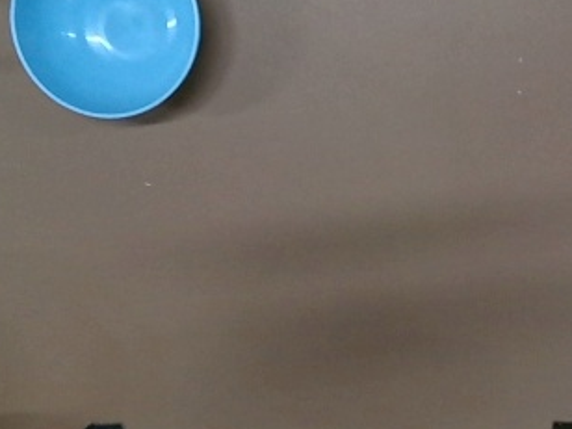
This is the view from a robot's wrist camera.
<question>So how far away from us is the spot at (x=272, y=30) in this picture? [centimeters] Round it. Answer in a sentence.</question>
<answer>The spot at (x=272, y=30) appears at a camera distance of 56 centimeters.</answer>
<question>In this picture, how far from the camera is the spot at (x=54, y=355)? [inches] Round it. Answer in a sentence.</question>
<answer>The spot at (x=54, y=355) sits 25 inches from the camera.</answer>
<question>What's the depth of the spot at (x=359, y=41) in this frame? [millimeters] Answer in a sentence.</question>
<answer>From the viewpoint of this photo, the spot at (x=359, y=41) is 546 millimeters away.</answer>
